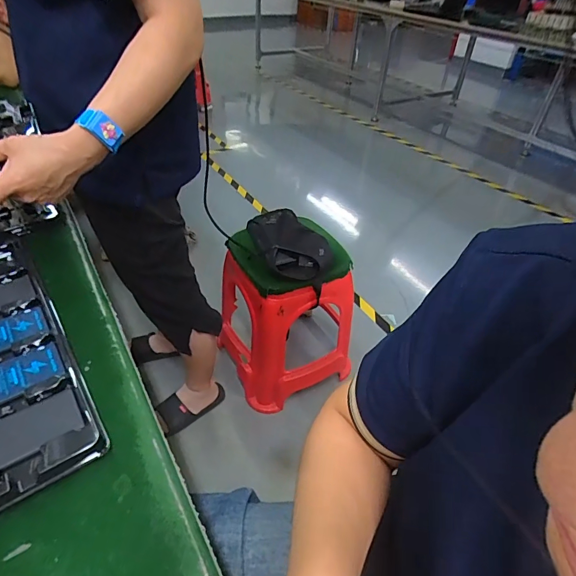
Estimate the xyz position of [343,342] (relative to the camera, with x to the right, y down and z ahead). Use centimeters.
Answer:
(16.5, 16.1, 116.7)

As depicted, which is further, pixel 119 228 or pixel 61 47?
pixel 119 228

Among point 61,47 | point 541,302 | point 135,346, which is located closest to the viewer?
point 541,302

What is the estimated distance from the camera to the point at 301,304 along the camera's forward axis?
967mm

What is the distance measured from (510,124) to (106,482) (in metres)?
2.565

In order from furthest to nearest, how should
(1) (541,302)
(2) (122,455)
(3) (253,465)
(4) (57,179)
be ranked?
(3) (253,465), (4) (57,179), (2) (122,455), (1) (541,302)

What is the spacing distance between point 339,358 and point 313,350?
6.73 inches

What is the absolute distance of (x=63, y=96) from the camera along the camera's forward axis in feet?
1.891

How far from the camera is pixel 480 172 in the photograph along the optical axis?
2.041m

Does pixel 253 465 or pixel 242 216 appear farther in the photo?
pixel 242 216

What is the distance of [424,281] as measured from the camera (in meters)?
2.556

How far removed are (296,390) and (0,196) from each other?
2.900 feet

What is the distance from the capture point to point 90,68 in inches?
21.81

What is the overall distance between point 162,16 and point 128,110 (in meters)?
0.115

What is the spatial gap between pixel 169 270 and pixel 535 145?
2.198m

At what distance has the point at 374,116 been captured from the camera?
7.894 feet

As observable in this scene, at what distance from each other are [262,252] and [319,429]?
2.193 feet

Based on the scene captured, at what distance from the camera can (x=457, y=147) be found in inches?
95.82

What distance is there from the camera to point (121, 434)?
32.1cm

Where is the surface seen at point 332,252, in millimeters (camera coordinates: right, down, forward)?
(108, -86, 962)

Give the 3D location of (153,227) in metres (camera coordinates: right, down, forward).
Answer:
(-0.245, -0.110, 0.717)

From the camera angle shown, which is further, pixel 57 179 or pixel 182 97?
pixel 182 97

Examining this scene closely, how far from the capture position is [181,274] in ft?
2.765
